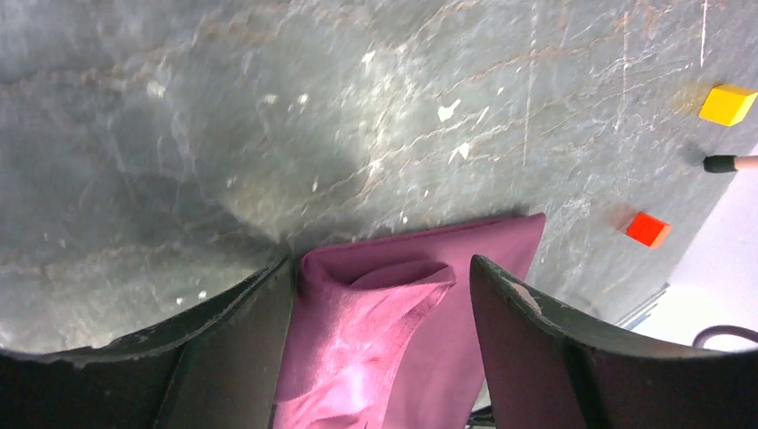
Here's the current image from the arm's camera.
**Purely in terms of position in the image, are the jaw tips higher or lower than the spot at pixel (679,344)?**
higher

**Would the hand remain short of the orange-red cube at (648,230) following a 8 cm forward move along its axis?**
yes

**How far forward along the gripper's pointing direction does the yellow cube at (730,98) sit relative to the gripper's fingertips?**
about 19.3 cm

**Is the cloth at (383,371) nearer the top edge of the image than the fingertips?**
no

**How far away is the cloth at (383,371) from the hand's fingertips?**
about 8.8 cm

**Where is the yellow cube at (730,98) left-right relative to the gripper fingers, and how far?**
right 28.8 cm

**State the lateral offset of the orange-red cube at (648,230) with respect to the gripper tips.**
right 25.8 cm

